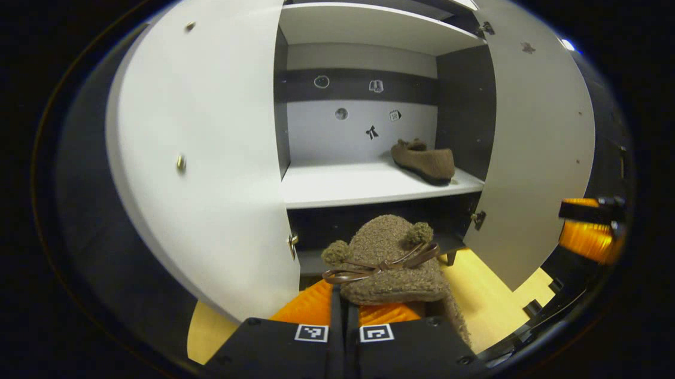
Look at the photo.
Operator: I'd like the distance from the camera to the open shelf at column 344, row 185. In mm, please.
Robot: The depth is 406 mm.
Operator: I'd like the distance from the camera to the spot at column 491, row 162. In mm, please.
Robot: The depth is 332 mm.
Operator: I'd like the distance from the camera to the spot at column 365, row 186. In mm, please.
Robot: The depth is 392 mm.
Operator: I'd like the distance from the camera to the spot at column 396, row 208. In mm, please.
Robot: The depth is 634 mm.
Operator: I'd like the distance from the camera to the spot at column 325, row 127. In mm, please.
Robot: The depth is 548 mm.
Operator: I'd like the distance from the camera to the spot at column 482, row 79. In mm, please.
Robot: The depth is 291 mm.
